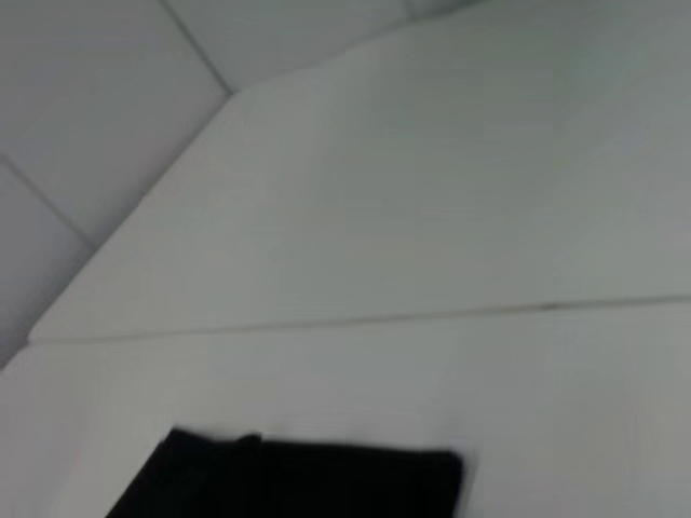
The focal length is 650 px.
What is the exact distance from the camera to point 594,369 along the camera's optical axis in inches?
13.96

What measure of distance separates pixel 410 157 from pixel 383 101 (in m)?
0.17

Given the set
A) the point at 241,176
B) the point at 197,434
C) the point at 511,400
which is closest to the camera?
the point at 511,400

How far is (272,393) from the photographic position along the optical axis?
0.48 metres

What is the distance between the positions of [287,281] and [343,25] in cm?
54.0

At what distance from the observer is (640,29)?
60.2 cm

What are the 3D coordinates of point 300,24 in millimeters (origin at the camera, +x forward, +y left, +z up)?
(1007, 79, 363)

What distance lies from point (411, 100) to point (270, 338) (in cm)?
35.3

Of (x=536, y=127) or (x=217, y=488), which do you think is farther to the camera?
(x=536, y=127)

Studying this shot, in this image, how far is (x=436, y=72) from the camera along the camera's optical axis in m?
0.77

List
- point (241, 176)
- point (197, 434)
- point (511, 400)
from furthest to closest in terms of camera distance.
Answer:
point (241, 176)
point (197, 434)
point (511, 400)

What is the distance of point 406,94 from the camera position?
773 millimetres

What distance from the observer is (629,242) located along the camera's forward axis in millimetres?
409

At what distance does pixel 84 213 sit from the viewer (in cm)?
95.6

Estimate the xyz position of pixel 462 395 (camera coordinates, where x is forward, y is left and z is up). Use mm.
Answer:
(388, -65, -80)

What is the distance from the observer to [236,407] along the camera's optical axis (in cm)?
49.5

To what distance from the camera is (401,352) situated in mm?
444

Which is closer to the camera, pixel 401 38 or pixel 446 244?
pixel 446 244

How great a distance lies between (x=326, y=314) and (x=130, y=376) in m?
0.22

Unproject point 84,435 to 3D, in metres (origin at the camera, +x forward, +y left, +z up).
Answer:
(0.582, 0.235, -0.154)

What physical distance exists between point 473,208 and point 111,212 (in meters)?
0.65

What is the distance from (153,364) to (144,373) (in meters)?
0.01

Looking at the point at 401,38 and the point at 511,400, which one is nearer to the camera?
the point at 511,400
